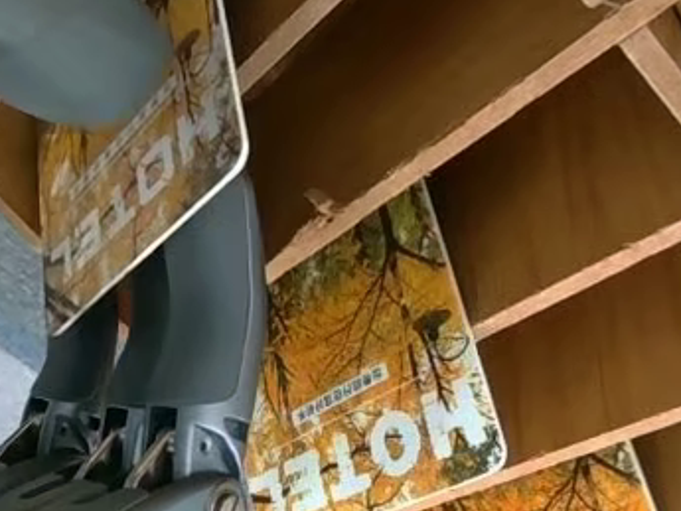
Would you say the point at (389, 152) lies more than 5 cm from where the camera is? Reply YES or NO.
YES

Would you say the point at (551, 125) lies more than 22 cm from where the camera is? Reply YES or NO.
NO

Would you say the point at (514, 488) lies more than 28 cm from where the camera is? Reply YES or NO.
NO

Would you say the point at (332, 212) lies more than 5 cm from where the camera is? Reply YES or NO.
YES

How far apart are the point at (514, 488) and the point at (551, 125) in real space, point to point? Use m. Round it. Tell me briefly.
Measured in 3D, the distance from the point at (514, 488) to the point at (551, 125) is 0.07 m.

